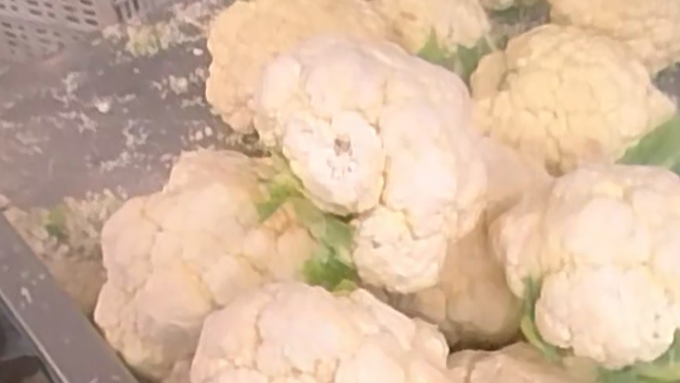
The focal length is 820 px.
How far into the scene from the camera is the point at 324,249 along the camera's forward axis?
0.50 meters

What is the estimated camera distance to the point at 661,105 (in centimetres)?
69.6

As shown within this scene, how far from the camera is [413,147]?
0.45 m

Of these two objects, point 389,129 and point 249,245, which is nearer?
point 389,129

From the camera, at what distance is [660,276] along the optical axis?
17.05 inches

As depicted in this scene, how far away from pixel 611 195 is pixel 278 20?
0.36 meters

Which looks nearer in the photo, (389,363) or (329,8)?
(389,363)

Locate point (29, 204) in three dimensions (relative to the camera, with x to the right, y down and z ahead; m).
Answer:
(-0.257, 0.010, 0.701)

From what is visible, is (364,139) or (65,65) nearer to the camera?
(364,139)

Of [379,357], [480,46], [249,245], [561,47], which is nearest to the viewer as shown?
[379,357]

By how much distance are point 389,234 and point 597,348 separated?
126mm

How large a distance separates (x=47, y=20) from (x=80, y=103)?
44.1 centimetres

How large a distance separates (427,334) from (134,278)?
0.18 meters

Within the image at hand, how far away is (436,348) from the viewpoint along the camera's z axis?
0.47 metres

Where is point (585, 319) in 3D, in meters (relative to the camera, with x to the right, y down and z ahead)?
(0.129, 0.067, 0.429)

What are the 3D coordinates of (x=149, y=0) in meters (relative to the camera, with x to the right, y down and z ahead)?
(-0.273, -0.274, 1.183)

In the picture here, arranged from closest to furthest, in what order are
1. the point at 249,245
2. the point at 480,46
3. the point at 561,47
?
the point at 249,245, the point at 561,47, the point at 480,46

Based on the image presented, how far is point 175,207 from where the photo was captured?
1.731 ft

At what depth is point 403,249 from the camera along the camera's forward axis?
0.46 meters

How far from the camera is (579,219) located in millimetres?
444

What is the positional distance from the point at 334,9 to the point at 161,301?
0.33m

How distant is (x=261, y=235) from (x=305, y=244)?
28 mm

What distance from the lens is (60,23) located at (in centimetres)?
117.4
